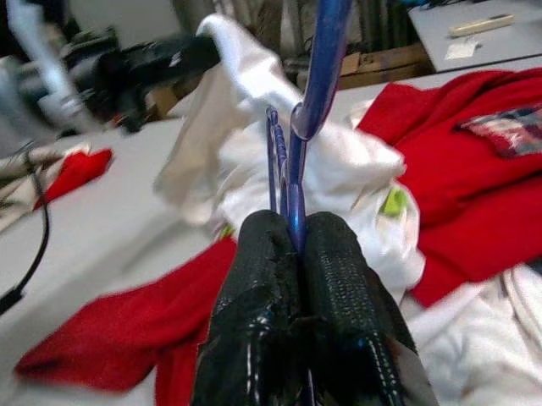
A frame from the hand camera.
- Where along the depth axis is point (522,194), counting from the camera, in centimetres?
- 24.9 centimetres, roughly.
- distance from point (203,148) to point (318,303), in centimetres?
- Roughly 27.8 centimetres.
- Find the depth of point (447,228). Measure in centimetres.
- I'd say 24.5 centimetres.
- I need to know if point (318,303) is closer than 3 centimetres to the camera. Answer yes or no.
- No
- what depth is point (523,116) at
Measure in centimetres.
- Around 29.8 centimetres.
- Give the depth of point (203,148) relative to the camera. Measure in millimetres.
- Roughly 322 millimetres from the viewpoint.
